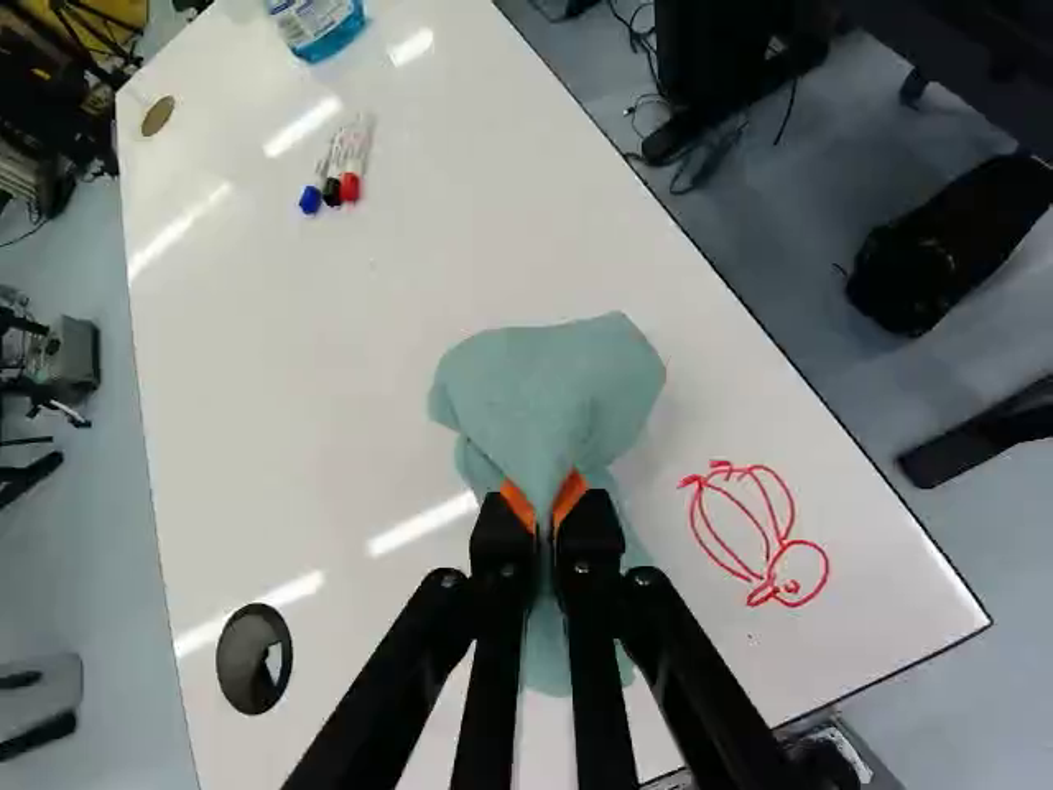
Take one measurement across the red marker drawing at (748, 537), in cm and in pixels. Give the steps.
Actual size ~ 6.4 cm
Endpoints: (709, 560), (796, 510)
Apparent size = sqrt((796 - 709)**2 + (560 - 510)**2) = 100 px
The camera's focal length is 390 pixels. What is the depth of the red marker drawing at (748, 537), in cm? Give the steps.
Depth = focal length * actual size / apparent size = 390 * 6.4 / 100 = 25.0 cm
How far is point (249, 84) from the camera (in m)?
0.557
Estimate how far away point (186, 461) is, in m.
0.422
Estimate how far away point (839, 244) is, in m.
1.025
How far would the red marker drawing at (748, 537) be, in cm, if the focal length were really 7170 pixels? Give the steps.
Depth = focal length * actual size / apparent size = 7170 * 6.4 / 100 = 458.9 cm
